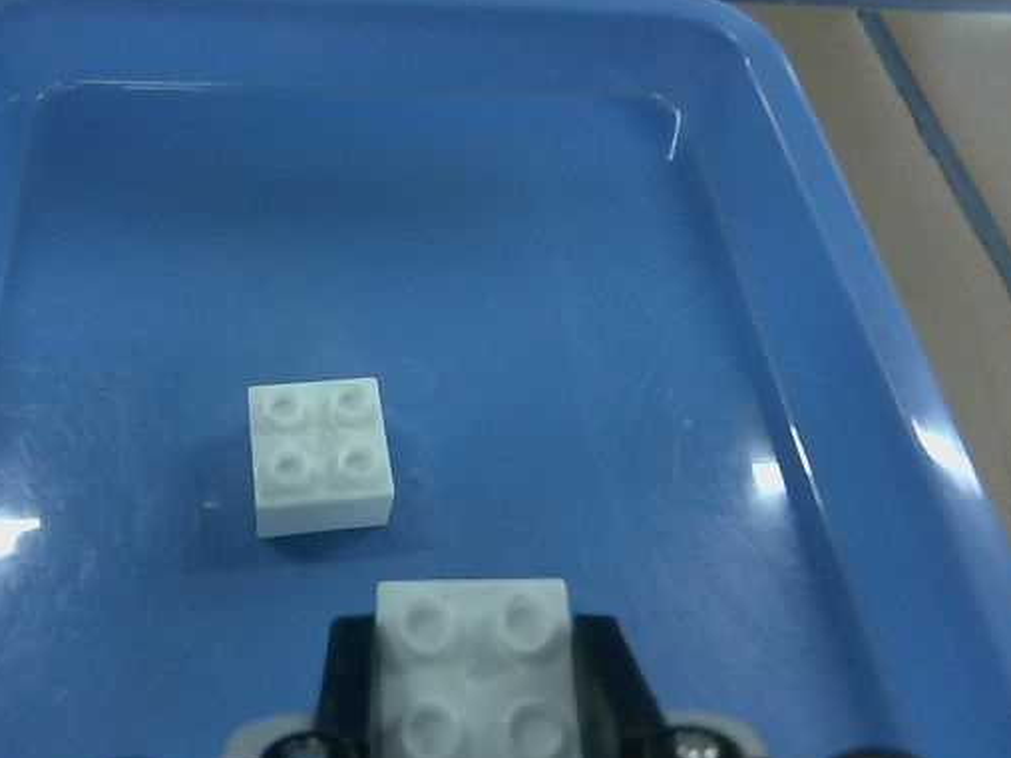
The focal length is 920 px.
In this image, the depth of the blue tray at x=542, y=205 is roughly 11.7in.
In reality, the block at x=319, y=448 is 1.2in wide.
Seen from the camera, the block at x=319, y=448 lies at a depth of 8.7in.
